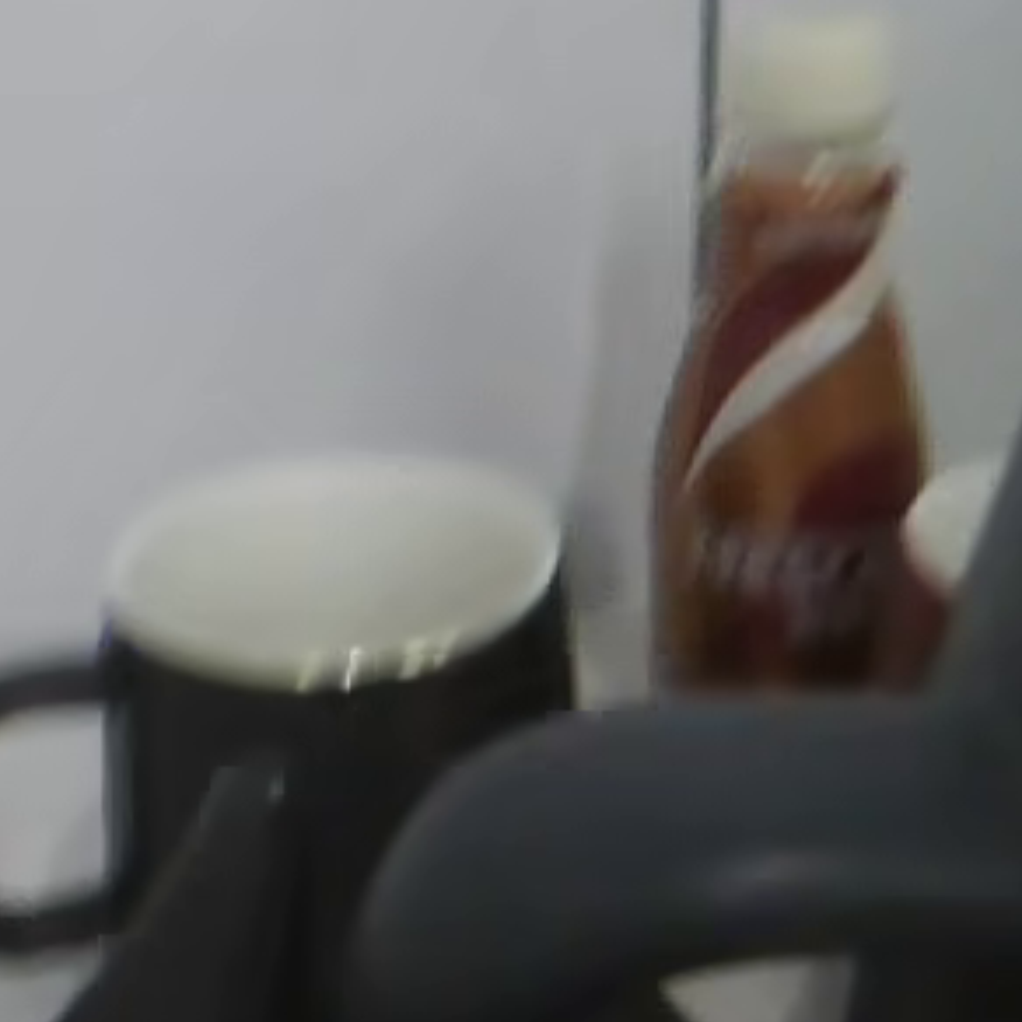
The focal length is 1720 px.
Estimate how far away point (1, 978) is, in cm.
33.7
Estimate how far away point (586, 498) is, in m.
0.47
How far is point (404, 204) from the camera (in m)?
0.43
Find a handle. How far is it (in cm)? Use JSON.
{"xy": [68, 680], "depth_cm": 29.7}
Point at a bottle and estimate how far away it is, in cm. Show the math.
Location: (792, 453)
Opposite edges: (687, 353), (904, 353)
Size in pixels = 904 - 687 = 217 px
Real size ≈ 4.3 cm
Depth = focal length · real size / size in pixels = 1720 · 4.3 / 217 = 34.1 cm
